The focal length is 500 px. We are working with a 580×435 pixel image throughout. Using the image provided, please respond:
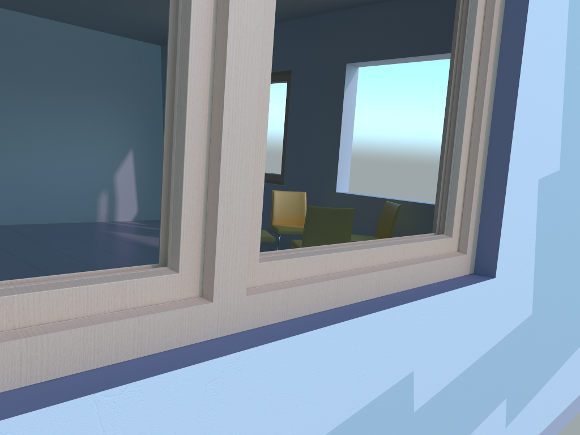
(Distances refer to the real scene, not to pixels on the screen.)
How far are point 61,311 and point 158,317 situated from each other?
0.14 m

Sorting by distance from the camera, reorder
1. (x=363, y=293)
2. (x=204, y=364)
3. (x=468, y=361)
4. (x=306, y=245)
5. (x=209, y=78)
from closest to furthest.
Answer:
1. (x=204, y=364)
2. (x=209, y=78)
3. (x=363, y=293)
4. (x=468, y=361)
5. (x=306, y=245)

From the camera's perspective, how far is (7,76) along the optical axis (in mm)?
5841

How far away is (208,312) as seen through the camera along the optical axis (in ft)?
2.66

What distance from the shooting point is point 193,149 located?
780 millimetres

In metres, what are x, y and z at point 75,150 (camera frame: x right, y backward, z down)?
(-2.74, -6.40, -0.85)

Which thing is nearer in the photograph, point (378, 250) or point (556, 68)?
point (378, 250)

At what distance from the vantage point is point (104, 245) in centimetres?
514

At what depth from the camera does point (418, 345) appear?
1.19 m

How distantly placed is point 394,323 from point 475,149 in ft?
2.03

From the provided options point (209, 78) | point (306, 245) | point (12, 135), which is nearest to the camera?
point (209, 78)

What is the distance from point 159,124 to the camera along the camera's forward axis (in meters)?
7.26

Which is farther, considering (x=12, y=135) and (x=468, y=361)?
(x=12, y=135)

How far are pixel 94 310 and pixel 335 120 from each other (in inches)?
179

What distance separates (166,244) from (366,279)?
48cm

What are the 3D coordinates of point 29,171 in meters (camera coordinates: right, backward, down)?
(-3.12, -6.03, -0.55)

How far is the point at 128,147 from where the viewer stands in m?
6.92

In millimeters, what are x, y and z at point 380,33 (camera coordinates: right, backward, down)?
(835, -4641, -1698)

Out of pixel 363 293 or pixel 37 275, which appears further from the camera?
pixel 37 275

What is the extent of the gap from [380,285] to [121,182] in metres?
6.25

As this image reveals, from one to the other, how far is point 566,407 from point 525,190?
127 centimetres

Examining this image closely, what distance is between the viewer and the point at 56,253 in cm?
461

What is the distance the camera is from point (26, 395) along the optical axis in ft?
1.97
